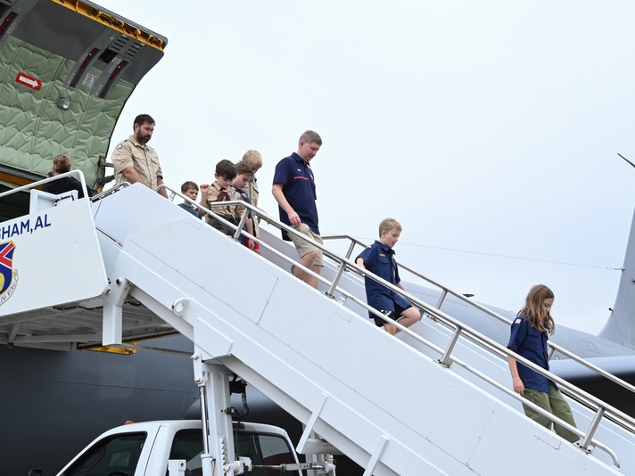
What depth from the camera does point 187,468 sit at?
5.56m

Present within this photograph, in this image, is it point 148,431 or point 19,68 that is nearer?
point 148,431

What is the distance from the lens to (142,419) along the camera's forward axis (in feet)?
32.3

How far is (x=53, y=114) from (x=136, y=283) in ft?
14.7

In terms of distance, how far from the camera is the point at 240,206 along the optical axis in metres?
6.48

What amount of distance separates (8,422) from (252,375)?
4197 mm

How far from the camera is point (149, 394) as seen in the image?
32.3ft

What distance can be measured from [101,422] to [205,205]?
152 inches

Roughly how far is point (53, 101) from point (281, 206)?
14.4ft

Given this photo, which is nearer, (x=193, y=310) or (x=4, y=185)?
(x=193, y=310)

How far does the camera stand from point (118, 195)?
21.4 feet

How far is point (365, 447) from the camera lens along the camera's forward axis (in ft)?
15.4

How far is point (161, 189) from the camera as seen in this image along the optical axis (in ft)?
22.7

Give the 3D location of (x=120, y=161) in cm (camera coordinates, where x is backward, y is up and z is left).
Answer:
(-722, 69, 177)

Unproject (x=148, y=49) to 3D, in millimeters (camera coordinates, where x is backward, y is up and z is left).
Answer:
(-9691, 2278, 2040)

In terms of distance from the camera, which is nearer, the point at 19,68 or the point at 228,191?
the point at 228,191

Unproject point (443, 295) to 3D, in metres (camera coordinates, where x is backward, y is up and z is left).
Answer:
(-7.20, -0.52, -1.13)

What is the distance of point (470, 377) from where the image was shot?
20.0ft

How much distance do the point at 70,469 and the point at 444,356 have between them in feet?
9.89

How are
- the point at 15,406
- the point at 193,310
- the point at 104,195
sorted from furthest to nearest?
the point at 15,406 > the point at 104,195 > the point at 193,310

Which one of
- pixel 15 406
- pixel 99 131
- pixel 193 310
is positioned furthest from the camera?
pixel 99 131

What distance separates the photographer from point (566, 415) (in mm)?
5193

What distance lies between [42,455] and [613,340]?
15405 mm
